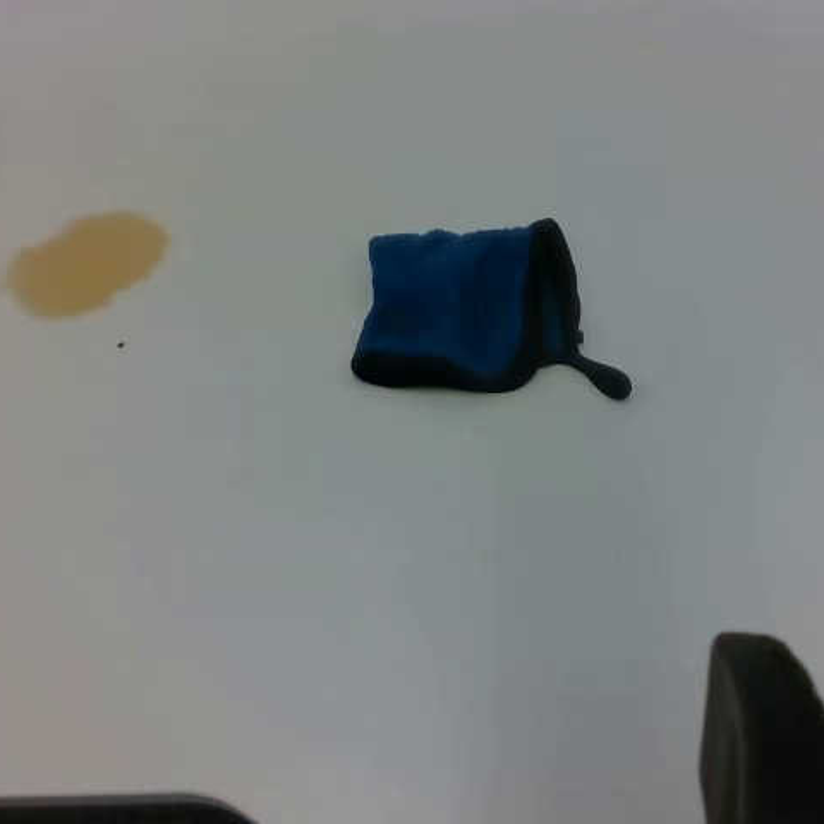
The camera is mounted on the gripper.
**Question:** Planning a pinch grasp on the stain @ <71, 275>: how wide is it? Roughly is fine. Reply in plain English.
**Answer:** About 4 inches.

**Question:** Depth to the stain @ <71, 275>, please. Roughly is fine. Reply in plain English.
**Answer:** Roughly 24 inches from the viewpoint.

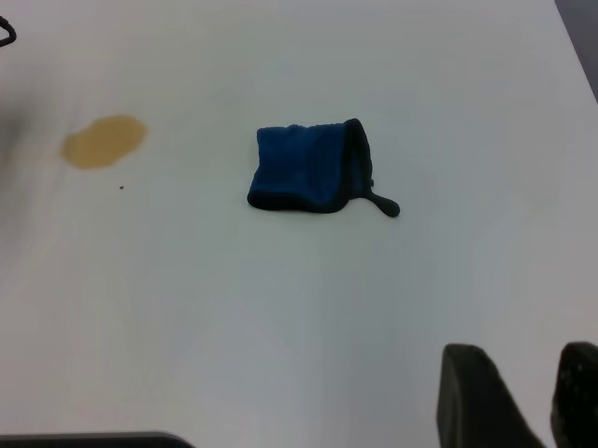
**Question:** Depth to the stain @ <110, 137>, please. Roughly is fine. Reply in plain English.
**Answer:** Roughly 25 inches from the viewpoint.

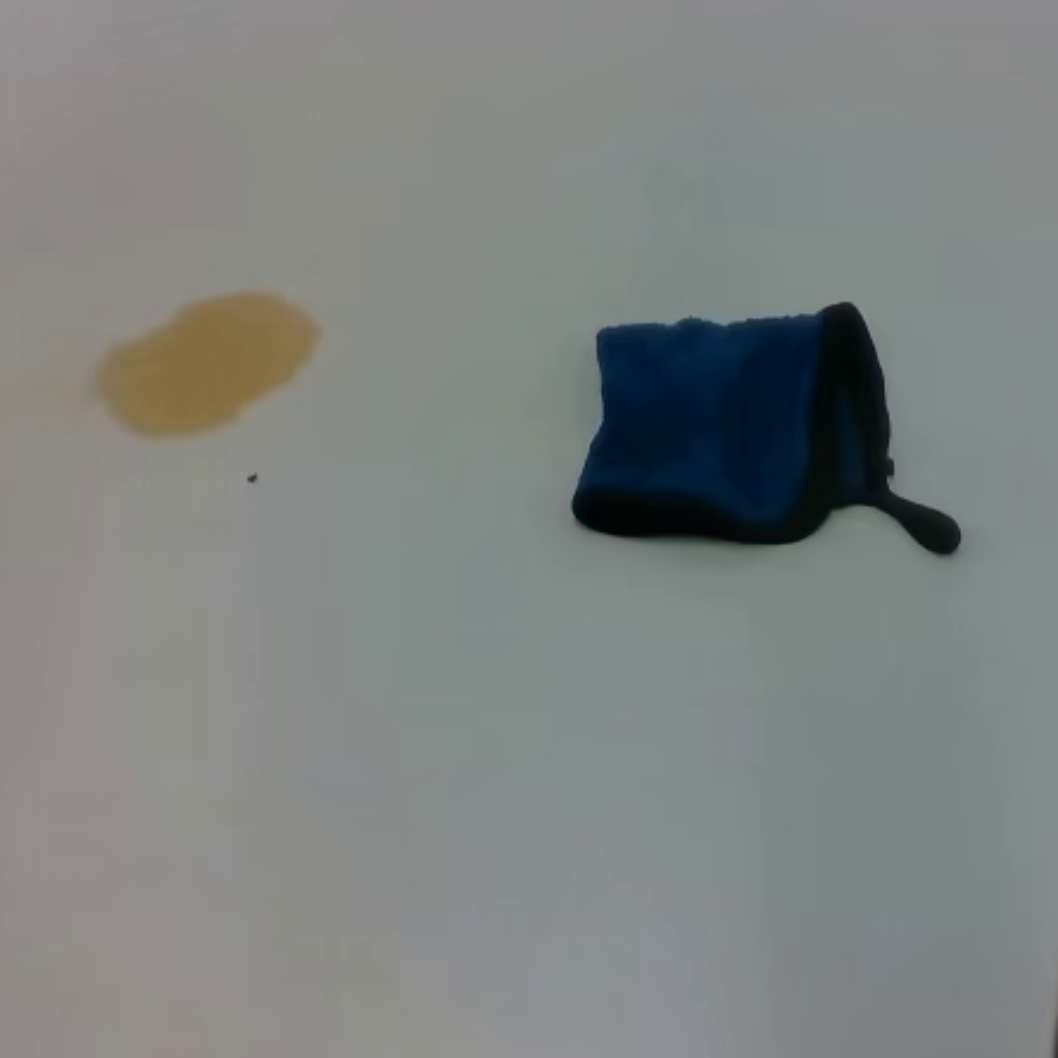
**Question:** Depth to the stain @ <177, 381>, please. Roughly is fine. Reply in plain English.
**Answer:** Roughly 24 inches from the viewpoint.

